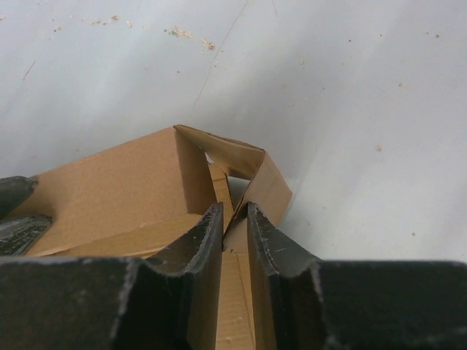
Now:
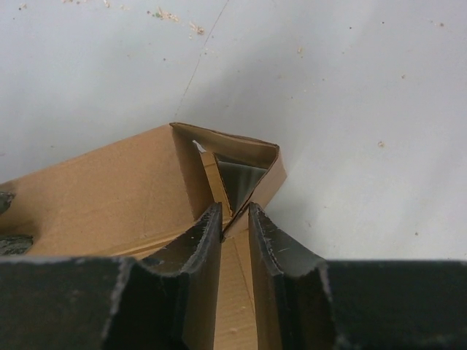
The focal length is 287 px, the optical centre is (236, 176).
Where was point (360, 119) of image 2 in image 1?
[359, 126]
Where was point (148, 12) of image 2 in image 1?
[165, 30]
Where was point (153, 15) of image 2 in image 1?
[169, 33]
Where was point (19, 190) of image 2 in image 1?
[43, 181]
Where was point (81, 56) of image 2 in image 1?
[105, 70]
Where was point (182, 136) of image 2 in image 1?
[185, 138]
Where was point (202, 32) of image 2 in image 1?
[213, 47]
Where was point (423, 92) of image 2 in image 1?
[421, 100]
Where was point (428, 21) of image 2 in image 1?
[427, 33]
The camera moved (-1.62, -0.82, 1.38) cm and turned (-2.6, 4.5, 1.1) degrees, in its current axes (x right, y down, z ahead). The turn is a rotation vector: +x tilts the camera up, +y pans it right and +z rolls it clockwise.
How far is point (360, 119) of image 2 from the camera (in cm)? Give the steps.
Same point in image 1: (359, 126)
Lens distortion: small
Corrected for the turn = (359, 126) rotated by (2.6, -4.5, -1.1) degrees = (333, 112)
Disparity in x = 333 - 360 = -27 px
Pixels from centre = 333 - 236 = 97 px
Depth = (focal length * move right - pixels from centre * move ahead) / disparity = (287 * (-1.62) - 97 * 1.38) / (-27) = (-464.94 - 133.86) / (-27) = -598.8 / (-27) = 22.2 cm
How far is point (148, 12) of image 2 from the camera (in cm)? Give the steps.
Same point in image 1: (165, 30)
Lens distortion: small
Corrected for the turn = (165, 30) rotated by (2.6, -4.5, -1.1) degrees = (135, 11)
Disparity in x = 135 - 148 = -13 px
Pixels from centre = 135 - 236 = -101 px
Depth = (focal length * move right - pixels from centre * move ahead) / disparity = (287 * (-1.62) - (-101) * 1.38) / (-13) = (-464.94 - (-139.38)) / (-13) = -325.56 / (-13) = 25.0 cm
